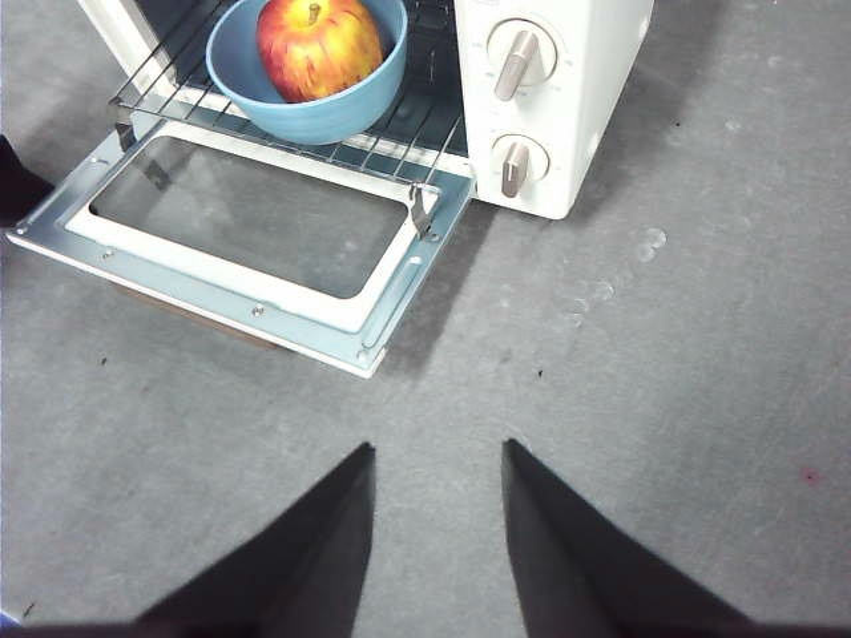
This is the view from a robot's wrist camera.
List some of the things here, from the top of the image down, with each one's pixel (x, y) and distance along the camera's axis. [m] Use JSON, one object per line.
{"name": "red yellow apple", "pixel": [309, 49], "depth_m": 0.339}
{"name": "blue bowl", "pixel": [234, 64], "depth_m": 0.370}
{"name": "white toaster oven", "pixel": [319, 253], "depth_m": 0.446}

